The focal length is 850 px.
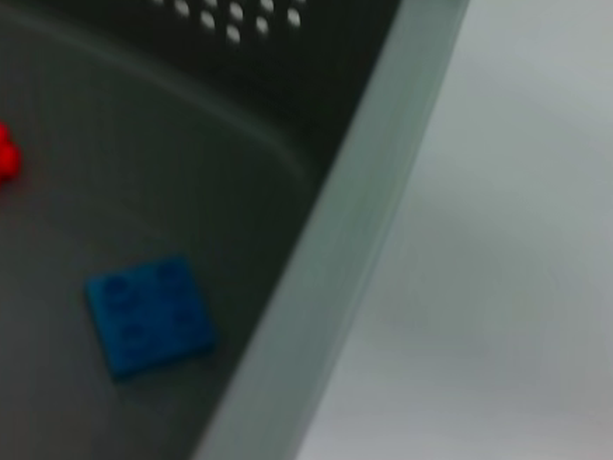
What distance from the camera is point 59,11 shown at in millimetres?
312

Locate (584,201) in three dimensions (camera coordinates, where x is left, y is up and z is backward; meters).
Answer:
(-0.106, 0.011, -0.324)

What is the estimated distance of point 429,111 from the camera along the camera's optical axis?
0.427 feet

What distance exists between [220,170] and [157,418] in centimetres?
9.1

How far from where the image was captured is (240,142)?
12.04 inches

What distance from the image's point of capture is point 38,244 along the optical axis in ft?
0.901

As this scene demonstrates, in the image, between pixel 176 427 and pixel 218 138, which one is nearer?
pixel 176 427

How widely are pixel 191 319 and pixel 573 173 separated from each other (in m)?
0.162

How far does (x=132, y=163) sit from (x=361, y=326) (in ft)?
0.316

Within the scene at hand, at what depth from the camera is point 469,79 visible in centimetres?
34.8

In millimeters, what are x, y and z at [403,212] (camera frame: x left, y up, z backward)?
(-35, 6, -308)

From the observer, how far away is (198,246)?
28.3 centimetres

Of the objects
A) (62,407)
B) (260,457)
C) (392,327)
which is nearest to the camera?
(260,457)

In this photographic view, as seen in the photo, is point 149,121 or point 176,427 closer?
point 176,427

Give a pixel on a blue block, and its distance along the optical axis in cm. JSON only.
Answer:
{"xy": [152, 316], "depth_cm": 26.1}

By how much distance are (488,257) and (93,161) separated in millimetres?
142

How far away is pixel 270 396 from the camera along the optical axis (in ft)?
0.333

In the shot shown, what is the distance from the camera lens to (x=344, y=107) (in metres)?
0.282
